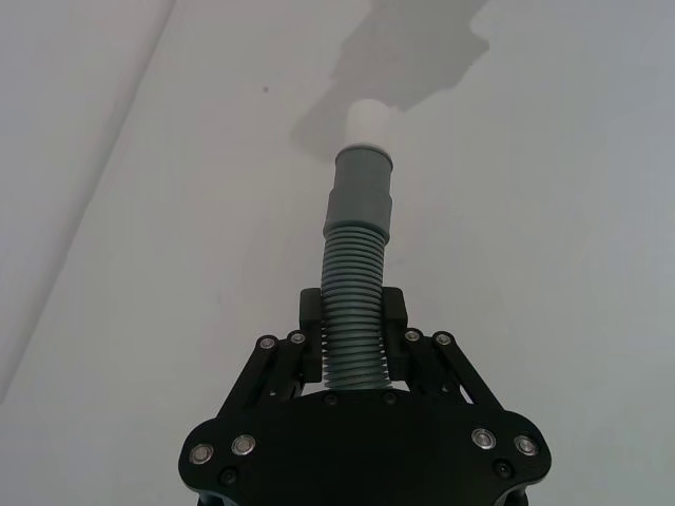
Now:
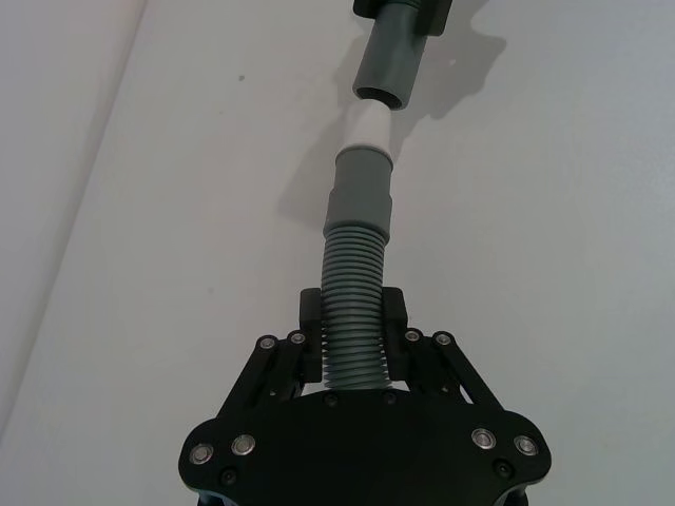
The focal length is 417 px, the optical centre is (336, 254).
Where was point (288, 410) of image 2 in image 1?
on the gripper
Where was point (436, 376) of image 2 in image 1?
on the gripper
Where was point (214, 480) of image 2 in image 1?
on the gripper
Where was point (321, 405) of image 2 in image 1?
on the gripper
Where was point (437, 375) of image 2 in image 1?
on the gripper
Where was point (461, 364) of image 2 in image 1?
on the gripper
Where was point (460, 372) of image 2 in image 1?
on the gripper
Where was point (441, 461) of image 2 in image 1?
on the gripper
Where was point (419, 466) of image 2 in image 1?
on the gripper
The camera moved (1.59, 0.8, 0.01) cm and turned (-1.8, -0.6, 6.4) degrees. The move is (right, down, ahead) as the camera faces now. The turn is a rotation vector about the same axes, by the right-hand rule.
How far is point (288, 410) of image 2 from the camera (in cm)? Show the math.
Match in image 1: it moves with the camera, so can't triangulate
Estimated depth ≈ 11.1 cm
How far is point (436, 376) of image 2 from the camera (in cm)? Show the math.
Match in image 1: it moves with the camera, so can't triangulate
Estimated depth ≈ 13.1 cm
